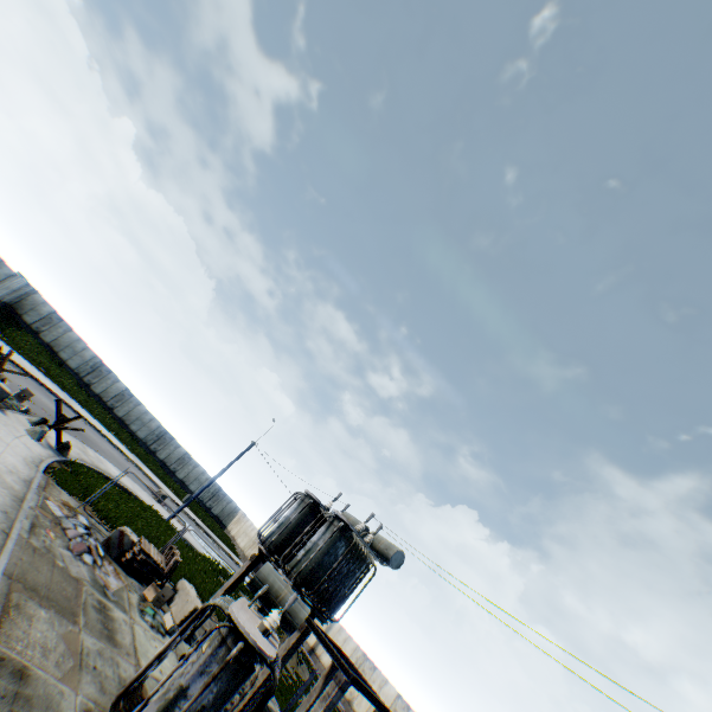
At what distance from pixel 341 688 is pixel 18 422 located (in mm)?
16753

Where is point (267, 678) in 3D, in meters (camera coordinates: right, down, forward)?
(-2.55, 9.19, 10.61)

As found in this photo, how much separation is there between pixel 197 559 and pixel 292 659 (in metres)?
9.85

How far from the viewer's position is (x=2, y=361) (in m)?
17.8

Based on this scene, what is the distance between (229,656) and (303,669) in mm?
25297

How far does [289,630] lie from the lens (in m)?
9.81

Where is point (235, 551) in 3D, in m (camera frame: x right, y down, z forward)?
(-14.31, 23.09, 44.14)

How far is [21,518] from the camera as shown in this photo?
10.5 meters

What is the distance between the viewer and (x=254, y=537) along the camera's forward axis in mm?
47153

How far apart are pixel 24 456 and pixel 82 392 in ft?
94.0

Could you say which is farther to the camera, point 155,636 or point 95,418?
point 95,418

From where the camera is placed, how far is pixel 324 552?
1347 centimetres

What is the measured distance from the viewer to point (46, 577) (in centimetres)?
936

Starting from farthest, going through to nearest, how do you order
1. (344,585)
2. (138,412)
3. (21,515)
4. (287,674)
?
(138,412), (287,674), (344,585), (21,515)

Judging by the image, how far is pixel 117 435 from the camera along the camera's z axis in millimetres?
38483

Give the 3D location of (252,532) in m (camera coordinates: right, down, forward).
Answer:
(-13.29, 22.68, 48.06)

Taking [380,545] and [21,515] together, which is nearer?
[21,515]

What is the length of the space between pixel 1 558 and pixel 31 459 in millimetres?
7380

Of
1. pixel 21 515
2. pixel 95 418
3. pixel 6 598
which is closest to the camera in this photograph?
pixel 6 598

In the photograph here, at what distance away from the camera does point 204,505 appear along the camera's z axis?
50.8 metres

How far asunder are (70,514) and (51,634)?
6.69 m

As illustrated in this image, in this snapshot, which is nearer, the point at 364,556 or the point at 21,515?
the point at 21,515

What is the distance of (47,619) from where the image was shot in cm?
821
